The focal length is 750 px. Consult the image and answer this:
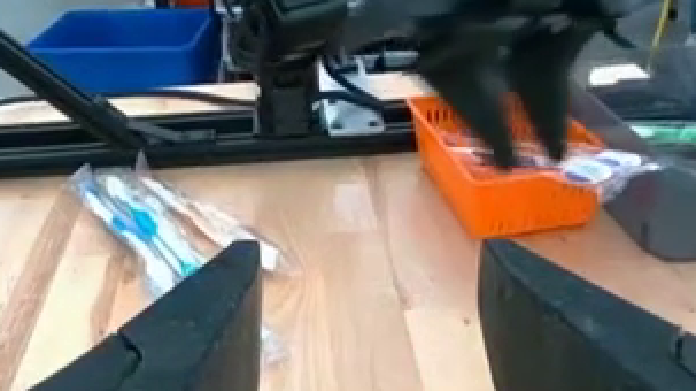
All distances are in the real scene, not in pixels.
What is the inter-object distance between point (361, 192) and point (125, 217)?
187 millimetres

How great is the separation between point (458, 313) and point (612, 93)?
0.999 feet

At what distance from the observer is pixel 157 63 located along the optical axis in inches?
84.89

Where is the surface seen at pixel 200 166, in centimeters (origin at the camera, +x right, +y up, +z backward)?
(-13.0, 2.6, -64.5)

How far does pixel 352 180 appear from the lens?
61.9cm

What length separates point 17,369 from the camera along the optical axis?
1.421 feet

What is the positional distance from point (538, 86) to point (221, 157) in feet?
1.015

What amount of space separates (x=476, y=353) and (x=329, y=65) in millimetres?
359

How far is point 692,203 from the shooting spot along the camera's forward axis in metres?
0.500

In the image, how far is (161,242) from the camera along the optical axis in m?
0.524

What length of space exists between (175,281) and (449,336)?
0.181 meters

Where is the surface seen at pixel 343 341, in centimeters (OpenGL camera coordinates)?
(-0.4, -8.7, -45.3)

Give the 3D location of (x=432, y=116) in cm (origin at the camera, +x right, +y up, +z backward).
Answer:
(7.0, 6.8, -63.3)

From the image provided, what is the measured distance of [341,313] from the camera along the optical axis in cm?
47.6

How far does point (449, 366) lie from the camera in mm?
436

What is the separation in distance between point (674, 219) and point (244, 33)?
0.351 meters

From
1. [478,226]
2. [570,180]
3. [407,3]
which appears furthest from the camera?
[478,226]

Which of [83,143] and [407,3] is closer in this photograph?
[407,3]

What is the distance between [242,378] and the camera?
0.086 meters

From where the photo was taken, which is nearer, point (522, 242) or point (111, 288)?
point (111, 288)

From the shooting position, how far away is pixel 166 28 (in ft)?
7.921

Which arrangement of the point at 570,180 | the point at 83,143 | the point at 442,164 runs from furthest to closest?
1. the point at 83,143
2. the point at 442,164
3. the point at 570,180
